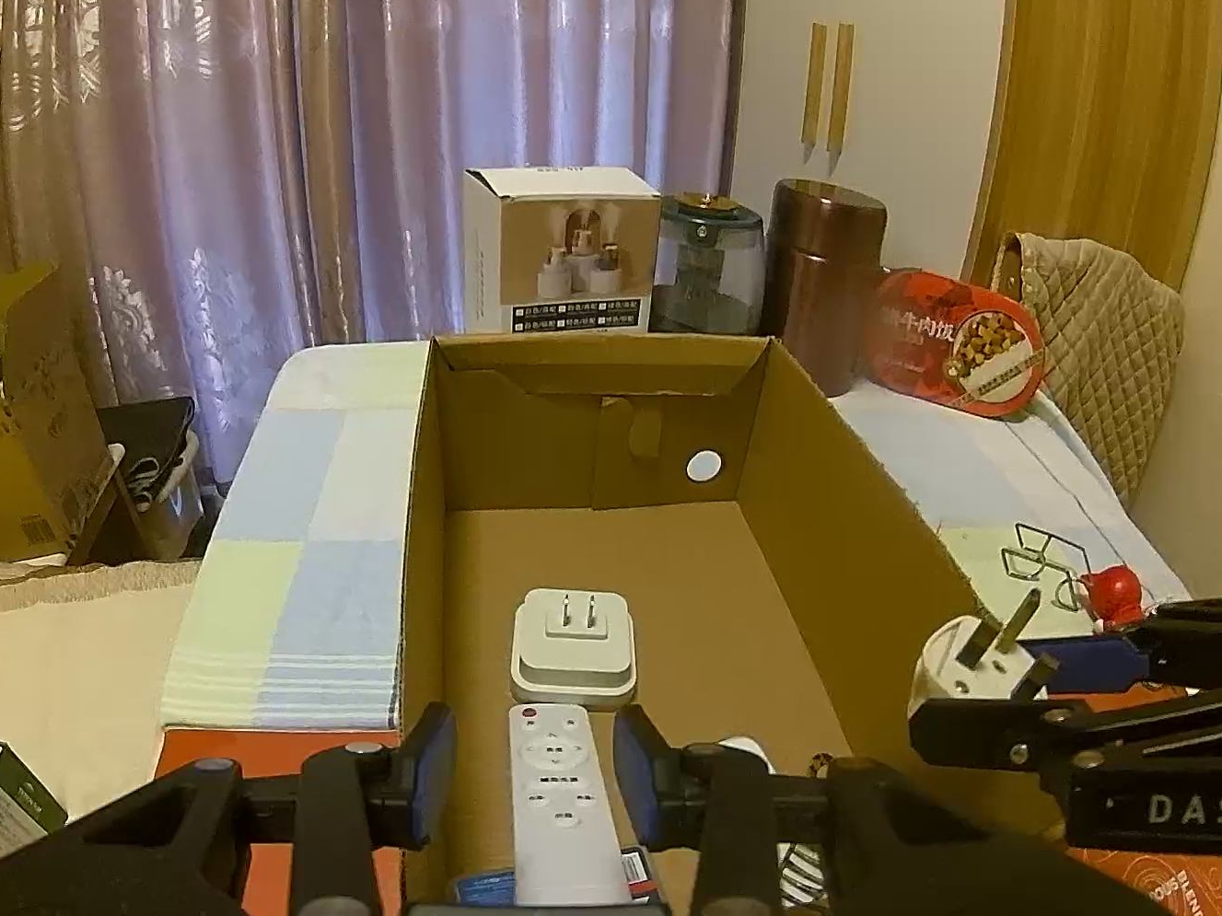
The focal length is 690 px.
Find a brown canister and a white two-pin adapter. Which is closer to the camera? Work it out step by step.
Brown canister: at (822, 280), depth ≈ 54.9 cm
White two-pin adapter: at (574, 653), depth ≈ 33.9 cm
Compare the depths: 33.9 < 54.9
Closer to the camera: white two-pin adapter
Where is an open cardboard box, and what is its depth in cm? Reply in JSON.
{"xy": [832, 482], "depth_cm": 34.3}
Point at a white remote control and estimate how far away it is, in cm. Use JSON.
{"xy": [560, 805], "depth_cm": 26.0}
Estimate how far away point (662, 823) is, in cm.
10.0
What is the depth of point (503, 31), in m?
1.065
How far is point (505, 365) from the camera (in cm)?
39.5
